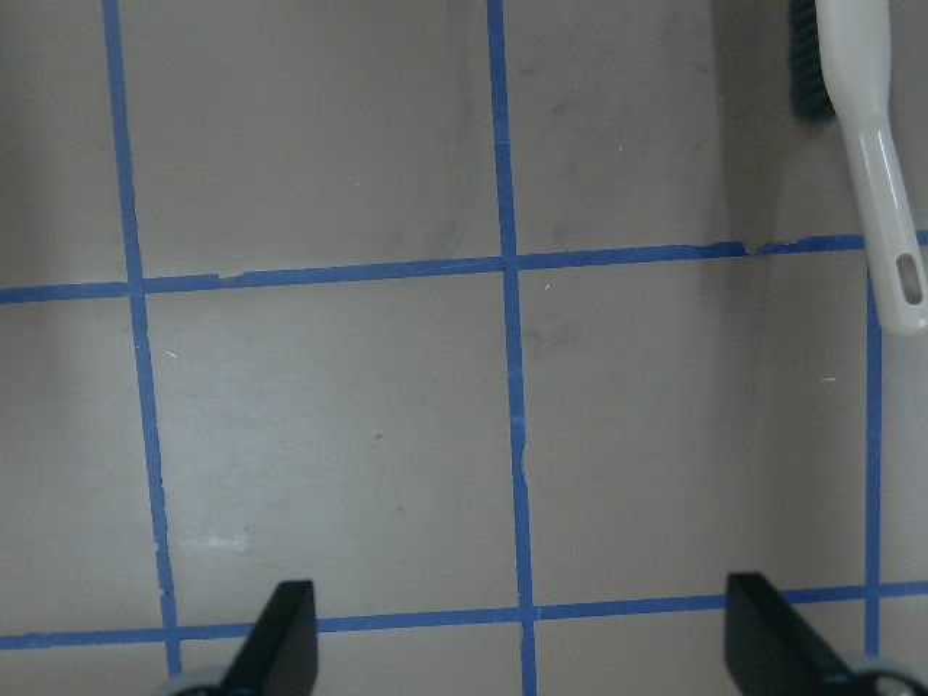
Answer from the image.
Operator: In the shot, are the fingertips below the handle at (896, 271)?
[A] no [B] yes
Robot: [B]
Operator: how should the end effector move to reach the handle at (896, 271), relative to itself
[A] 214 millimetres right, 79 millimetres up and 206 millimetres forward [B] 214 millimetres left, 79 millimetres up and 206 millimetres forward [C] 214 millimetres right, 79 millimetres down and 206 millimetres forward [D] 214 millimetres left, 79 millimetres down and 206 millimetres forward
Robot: [A]
